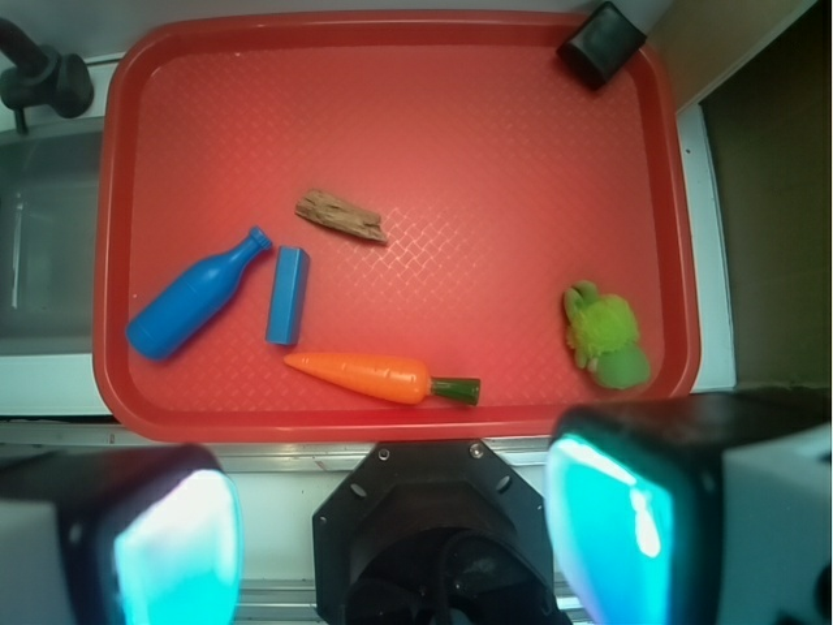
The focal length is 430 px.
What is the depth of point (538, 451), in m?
0.29
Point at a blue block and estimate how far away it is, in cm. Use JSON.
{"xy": [286, 294], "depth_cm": 27.4}
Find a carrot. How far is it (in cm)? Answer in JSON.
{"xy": [376, 376], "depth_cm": 27.6}
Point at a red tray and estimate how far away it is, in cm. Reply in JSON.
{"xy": [522, 117], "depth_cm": 31.7}
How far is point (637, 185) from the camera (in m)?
0.32
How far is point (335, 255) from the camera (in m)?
0.30
